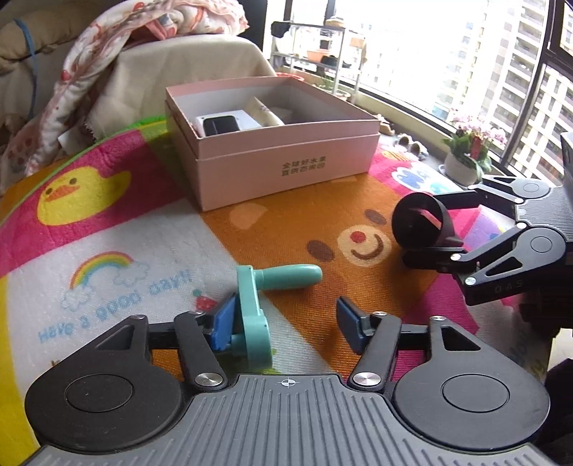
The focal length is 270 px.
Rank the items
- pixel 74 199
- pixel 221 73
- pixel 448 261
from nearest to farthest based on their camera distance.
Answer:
pixel 448 261
pixel 74 199
pixel 221 73

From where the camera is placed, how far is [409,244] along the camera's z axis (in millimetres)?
208

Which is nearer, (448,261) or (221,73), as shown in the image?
(448,261)

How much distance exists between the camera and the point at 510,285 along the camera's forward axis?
0.116 metres

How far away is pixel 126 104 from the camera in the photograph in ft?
1.052

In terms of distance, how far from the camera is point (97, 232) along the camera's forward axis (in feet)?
0.622

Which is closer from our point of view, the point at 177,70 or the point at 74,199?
the point at 74,199

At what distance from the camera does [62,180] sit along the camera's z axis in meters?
0.235

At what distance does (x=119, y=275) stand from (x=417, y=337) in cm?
18.6

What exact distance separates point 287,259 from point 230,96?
0.271 meters

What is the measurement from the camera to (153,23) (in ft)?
0.958

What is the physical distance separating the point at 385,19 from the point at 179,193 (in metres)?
2.574

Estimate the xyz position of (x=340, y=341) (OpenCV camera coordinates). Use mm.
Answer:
(33, 65, 154)

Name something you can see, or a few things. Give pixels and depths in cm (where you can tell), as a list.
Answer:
- teal crank handle (258,305)
- play mat (143,251): 18.4 cm
- pink box (279,143): 21.4 cm

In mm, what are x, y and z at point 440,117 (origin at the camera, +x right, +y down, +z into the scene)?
(1237, -956, 1740)

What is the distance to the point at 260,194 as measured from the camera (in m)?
0.241

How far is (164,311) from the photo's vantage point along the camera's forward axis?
0.501 ft

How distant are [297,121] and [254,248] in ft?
0.833
